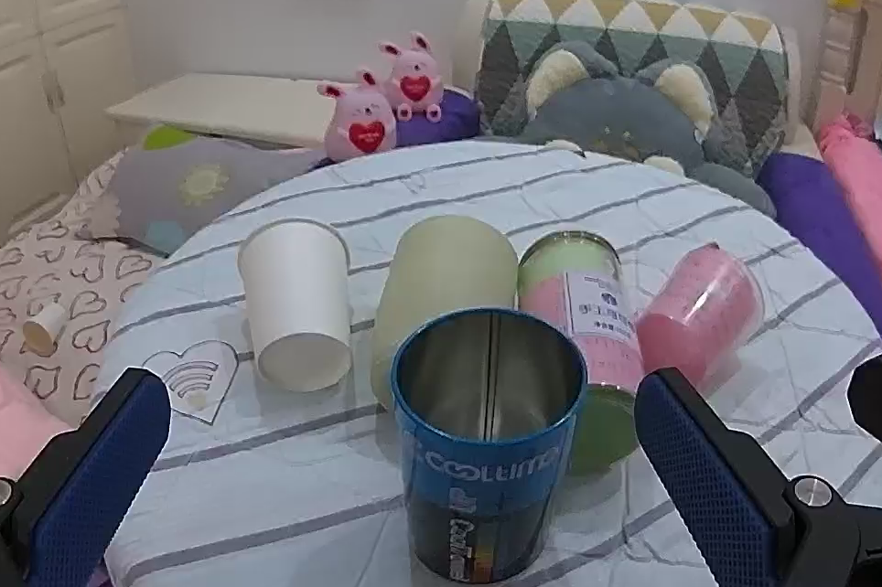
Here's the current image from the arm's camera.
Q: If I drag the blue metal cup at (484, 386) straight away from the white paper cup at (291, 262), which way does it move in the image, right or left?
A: right
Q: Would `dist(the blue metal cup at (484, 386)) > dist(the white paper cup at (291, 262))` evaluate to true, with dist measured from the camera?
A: no
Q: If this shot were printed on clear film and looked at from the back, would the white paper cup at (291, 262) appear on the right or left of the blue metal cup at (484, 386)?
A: right
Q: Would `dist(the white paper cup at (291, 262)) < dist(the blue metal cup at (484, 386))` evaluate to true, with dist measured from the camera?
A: no
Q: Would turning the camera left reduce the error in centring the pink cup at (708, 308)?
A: no
